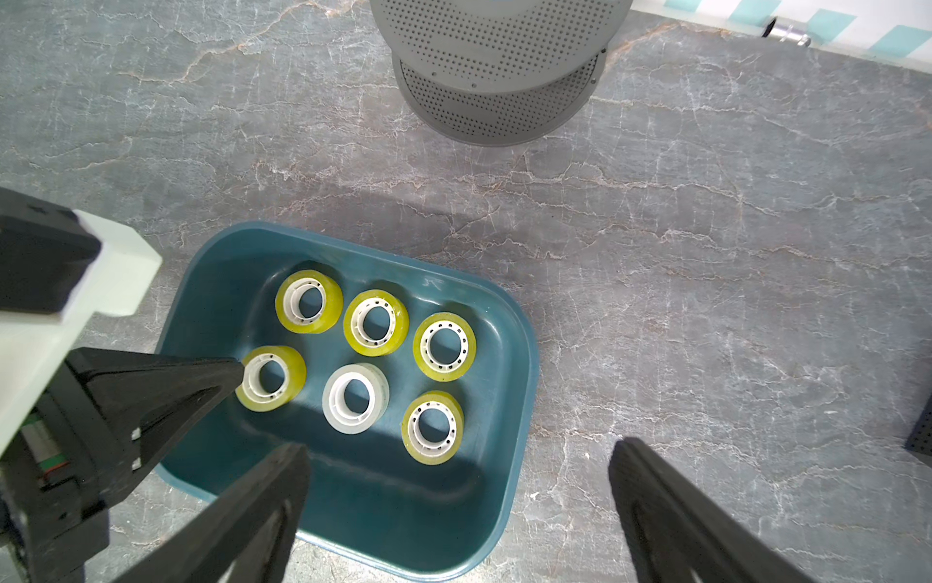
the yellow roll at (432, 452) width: 4.6 centimetres
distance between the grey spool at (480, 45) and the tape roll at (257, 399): 29.6 centimetres
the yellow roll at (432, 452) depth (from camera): 23.7 centimetres
